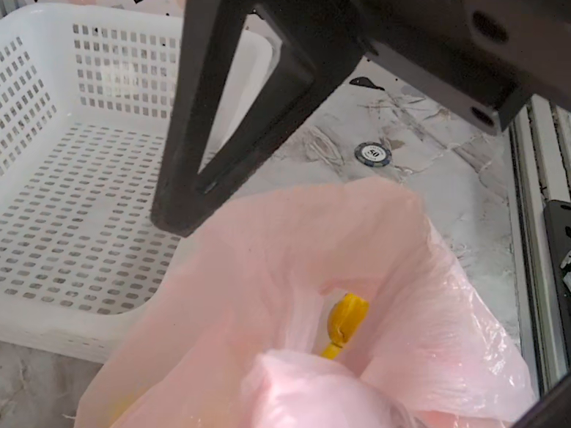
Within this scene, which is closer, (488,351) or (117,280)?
(488,351)

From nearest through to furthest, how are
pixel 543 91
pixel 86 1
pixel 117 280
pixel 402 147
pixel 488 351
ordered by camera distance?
pixel 543 91 < pixel 488 351 < pixel 117 280 < pixel 402 147 < pixel 86 1

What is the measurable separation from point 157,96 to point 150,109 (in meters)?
0.02

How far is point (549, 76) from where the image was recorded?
92mm

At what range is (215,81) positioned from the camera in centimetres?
12.6

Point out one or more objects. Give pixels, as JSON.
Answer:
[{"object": "free handle", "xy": [303, 229]}]

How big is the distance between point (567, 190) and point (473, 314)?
0.44 metres

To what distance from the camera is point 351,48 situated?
6.26 inches

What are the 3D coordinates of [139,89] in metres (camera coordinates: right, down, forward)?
(-0.158, -0.122, 0.536)

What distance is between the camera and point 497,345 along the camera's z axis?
16.2cm

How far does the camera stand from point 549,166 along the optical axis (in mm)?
562

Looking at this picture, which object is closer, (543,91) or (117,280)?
(543,91)

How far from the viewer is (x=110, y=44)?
518 mm

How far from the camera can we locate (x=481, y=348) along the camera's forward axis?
6.26 inches

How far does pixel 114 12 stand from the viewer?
50.7 cm

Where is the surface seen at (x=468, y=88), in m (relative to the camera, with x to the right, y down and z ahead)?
(0.047, -0.030, 0.132)

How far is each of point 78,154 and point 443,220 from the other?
1.230ft
